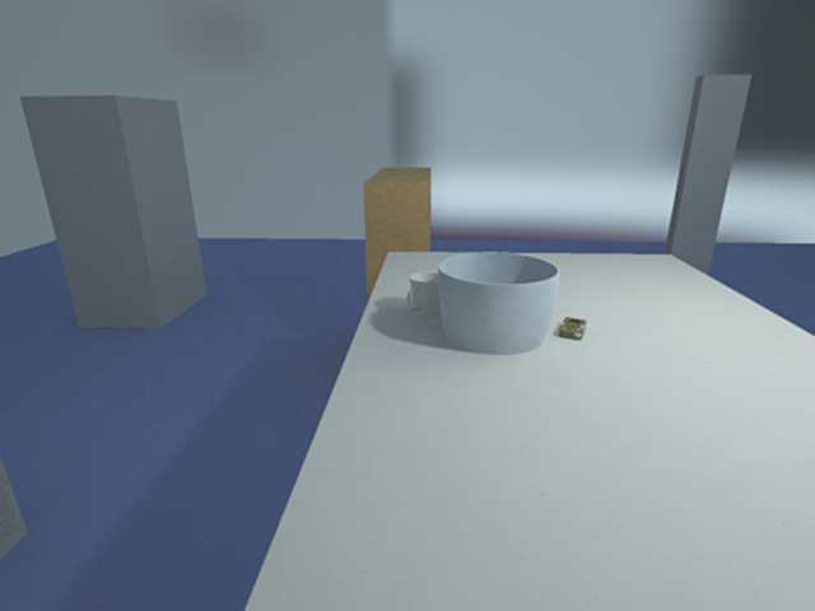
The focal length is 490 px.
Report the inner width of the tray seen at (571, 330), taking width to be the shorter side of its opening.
about 3.2 cm
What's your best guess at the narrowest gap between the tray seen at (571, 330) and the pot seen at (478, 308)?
about 2.6 cm
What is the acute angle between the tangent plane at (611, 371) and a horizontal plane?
about 0°
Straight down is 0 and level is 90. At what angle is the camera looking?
about 70°
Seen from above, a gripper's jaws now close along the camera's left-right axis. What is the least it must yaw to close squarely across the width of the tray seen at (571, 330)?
about 26°
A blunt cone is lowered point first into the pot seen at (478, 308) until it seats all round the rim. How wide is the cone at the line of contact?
about 23.9 cm
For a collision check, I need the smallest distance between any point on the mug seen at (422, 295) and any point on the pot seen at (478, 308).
about 2.7 cm
